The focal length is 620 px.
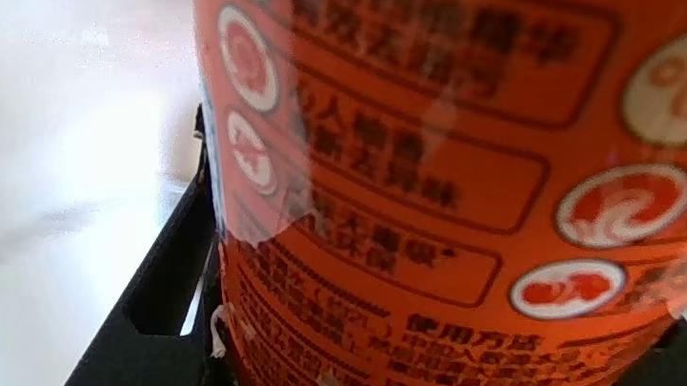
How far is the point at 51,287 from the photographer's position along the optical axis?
1.578 feet

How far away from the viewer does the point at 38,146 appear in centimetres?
42.0

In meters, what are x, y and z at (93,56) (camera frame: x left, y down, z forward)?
(0.169, -0.092, 0.410)

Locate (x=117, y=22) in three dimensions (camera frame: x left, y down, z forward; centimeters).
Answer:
(15.1, -11.4, 40.5)

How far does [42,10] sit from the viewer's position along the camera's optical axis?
385mm

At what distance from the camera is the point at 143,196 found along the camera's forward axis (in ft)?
1.581

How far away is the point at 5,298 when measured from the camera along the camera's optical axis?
18.29 inches

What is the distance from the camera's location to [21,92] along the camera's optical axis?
0.401 metres

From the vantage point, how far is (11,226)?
1.439 feet

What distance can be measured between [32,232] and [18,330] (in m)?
0.093

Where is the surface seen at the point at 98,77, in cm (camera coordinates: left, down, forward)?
(16.9, -8.0, 41.8)

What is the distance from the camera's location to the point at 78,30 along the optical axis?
0.398m

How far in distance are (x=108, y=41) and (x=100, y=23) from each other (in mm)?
13

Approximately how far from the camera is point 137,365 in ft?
0.229
